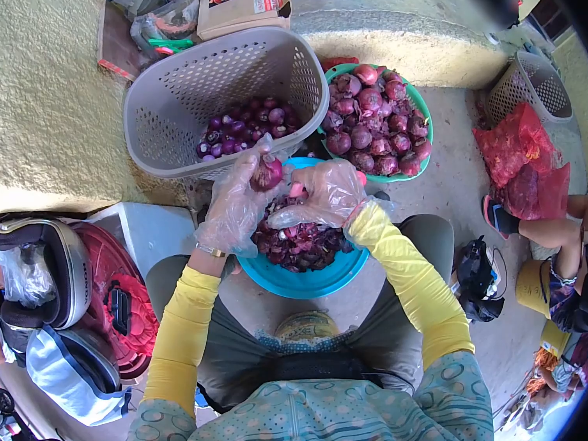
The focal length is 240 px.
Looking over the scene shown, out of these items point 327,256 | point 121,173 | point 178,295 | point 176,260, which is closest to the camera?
point 178,295

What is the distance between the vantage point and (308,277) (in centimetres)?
74.4

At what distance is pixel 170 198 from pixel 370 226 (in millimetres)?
630

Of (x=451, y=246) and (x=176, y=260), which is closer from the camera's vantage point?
(x=451, y=246)

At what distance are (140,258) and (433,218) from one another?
0.602 metres

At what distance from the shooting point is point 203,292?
12.32 inches

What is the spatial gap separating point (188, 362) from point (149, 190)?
0.484 meters

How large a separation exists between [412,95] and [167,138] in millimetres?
700

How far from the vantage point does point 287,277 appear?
0.719 metres

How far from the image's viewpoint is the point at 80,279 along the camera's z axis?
30.4cm

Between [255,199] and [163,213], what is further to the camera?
[163,213]

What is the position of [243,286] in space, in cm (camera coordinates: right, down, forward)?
(-17.9, 23.9, 84.0)

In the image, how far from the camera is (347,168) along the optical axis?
328mm

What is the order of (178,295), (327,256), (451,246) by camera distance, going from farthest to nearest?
1. (327,256)
2. (451,246)
3. (178,295)

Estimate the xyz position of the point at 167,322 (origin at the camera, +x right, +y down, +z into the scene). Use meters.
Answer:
(-0.180, 0.153, 0.294)

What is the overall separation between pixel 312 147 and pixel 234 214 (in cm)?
59.4

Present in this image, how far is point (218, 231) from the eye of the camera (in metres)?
0.298

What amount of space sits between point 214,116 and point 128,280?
62.7 cm

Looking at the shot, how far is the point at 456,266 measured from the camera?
771 mm

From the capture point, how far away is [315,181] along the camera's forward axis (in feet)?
1.034

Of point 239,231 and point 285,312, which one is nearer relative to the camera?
point 239,231

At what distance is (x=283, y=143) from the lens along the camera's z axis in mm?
428

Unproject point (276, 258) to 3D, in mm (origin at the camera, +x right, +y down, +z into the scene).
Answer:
(-58, 126, 783)
